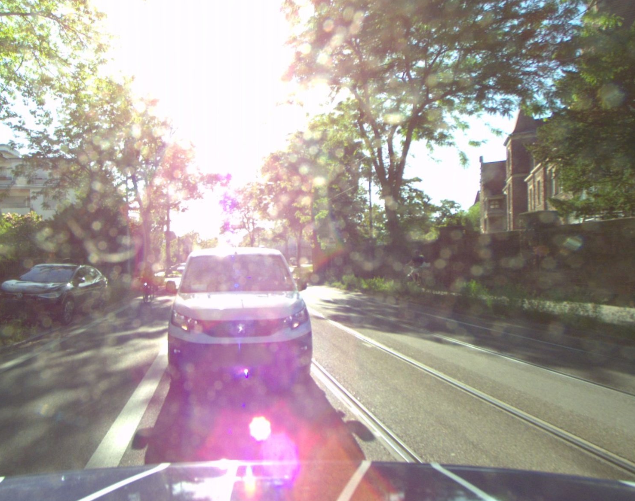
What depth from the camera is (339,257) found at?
34.7 meters

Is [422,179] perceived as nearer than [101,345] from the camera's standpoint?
No

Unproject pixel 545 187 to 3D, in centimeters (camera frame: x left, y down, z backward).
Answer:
(-2346, -665, -4880)

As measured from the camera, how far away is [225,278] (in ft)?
21.2

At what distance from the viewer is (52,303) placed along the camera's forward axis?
8385mm

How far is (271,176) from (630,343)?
83.9 feet

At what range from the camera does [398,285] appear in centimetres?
1638

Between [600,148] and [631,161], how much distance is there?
1113 millimetres

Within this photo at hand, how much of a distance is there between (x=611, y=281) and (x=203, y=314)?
1173cm

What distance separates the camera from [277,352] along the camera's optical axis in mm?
4181

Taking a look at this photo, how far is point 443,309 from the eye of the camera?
42.3ft

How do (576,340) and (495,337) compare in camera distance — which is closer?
(576,340)

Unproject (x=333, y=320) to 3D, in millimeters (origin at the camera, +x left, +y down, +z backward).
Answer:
(-309, 1946, -11075)

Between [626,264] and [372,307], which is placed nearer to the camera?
[626,264]

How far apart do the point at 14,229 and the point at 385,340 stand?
18862 mm

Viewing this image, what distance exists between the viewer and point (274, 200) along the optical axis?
50.9 meters

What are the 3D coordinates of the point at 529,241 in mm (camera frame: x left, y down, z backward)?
(-6636, -245, -14697)

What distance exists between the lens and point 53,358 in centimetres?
633

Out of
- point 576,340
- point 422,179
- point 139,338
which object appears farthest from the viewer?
point 422,179

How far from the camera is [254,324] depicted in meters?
4.29

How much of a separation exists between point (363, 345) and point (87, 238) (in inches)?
916

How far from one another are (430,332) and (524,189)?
195 feet

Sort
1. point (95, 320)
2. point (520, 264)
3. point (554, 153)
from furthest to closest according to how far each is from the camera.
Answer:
point (554, 153)
point (520, 264)
point (95, 320)
